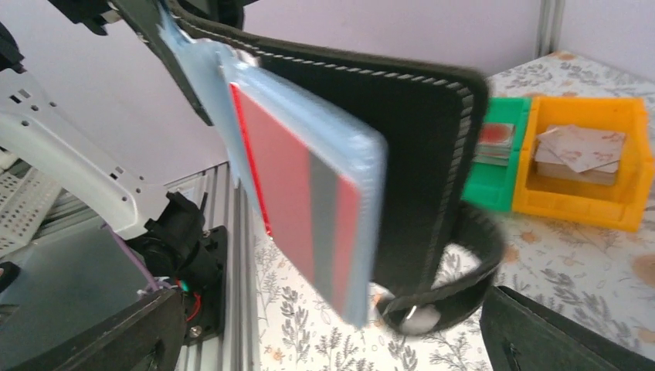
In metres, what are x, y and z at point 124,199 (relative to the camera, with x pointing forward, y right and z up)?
(0.370, -0.229, -0.012)

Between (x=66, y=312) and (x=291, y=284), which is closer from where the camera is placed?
(x=291, y=284)

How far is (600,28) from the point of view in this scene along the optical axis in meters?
0.60

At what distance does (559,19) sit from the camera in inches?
26.29

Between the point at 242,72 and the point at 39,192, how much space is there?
988 millimetres

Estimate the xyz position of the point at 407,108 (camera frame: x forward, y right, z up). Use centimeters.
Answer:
(7.2, 1.7, 1.7)

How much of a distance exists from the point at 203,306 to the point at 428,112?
0.47 meters

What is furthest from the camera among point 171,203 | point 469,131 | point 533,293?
point 171,203

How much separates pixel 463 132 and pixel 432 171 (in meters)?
0.01

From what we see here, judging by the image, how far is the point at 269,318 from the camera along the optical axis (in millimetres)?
432

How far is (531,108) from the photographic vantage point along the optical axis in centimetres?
45.6

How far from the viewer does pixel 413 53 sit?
67.3cm

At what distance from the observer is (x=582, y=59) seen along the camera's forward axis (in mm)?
640

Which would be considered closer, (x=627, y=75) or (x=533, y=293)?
(x=533, y=293)

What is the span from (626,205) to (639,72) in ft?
1.20

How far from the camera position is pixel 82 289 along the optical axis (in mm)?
568

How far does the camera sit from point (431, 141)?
72 millimetres
